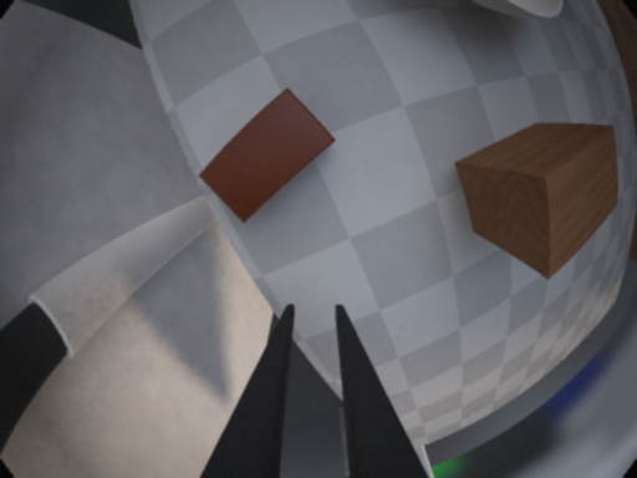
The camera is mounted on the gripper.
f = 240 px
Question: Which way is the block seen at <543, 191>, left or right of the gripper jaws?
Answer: right

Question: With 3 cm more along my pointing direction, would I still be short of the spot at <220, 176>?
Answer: no

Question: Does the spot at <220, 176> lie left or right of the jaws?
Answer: left

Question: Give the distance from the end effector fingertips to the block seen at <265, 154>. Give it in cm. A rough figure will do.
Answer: 7 cm

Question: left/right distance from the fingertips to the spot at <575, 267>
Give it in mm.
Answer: 277 mm right

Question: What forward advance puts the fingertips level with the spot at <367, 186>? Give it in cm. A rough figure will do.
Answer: 4 cm

